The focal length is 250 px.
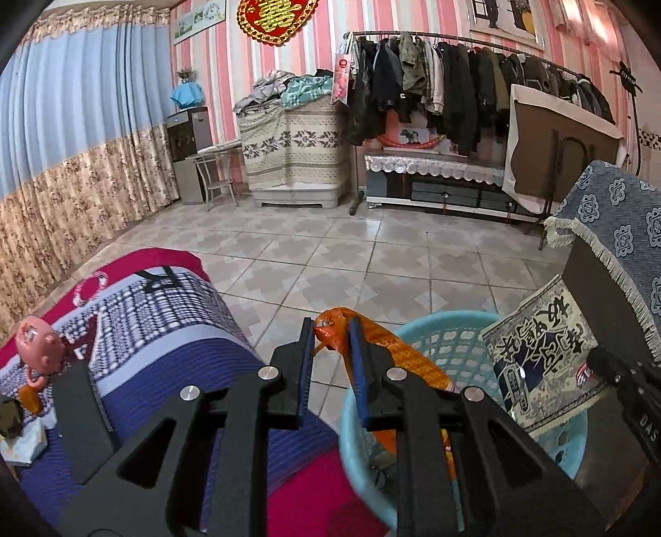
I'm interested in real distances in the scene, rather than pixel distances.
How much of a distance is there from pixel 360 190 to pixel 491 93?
50.97 inches

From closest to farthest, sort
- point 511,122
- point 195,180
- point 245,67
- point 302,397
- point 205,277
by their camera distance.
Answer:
point 302,397 < point 205,277 < point 511,122 < point 245,67 < point 195,180

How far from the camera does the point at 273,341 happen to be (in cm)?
86.5

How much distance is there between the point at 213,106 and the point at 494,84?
2.506 metres

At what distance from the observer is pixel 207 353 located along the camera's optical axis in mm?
224

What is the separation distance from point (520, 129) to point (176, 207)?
122.22 inches

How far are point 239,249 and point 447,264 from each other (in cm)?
116.8

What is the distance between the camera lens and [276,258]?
1346 millimetres

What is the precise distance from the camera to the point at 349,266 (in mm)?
1237

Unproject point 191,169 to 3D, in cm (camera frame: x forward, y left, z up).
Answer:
(219.1, 140.8, 94.6)

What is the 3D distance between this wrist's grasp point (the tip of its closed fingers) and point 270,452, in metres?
0.115

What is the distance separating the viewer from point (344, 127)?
1657mm

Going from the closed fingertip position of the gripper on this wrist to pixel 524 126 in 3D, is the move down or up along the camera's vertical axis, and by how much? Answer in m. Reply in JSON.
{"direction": "up", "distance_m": 0.813}

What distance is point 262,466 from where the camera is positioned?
1.65 inches

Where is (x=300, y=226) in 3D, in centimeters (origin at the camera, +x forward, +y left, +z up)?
(167.3, 19.8, 24.3)

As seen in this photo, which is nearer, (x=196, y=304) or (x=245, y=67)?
(x=196, y=304)

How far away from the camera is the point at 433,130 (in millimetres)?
1706

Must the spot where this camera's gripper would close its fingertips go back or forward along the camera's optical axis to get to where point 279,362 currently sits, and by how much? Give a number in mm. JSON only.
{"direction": "back", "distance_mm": 49}

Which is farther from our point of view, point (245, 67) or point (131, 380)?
point (245, 67)

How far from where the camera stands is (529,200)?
1.246 m

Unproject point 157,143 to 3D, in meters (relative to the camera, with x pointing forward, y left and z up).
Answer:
(2.026, 1.831, 1.269)

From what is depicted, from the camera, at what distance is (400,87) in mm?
1287

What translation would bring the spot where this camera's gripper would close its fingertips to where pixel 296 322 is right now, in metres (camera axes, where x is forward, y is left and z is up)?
(0.815, 0.127, -0.190)

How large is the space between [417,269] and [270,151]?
1.327 m

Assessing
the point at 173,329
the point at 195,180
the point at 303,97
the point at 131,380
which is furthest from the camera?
the point at 195,180

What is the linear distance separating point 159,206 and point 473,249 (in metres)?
2.906

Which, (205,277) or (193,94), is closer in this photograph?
(205,277)
